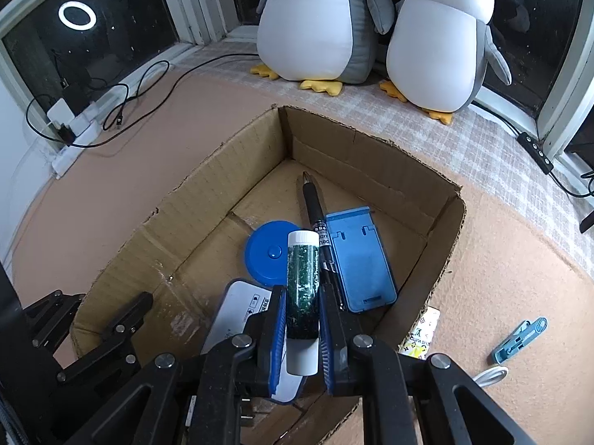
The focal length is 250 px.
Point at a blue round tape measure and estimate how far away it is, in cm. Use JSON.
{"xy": [265, 254], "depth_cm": 18.3}
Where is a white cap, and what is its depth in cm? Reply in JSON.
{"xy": [304, 237], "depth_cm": 12.0}
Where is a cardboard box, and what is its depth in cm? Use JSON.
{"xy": [183, 256], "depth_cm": 20.1}
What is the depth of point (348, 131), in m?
0.18
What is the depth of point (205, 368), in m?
0.06
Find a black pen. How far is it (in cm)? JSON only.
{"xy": [315, 213], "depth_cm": 19.7}
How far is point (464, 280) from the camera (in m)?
0.18
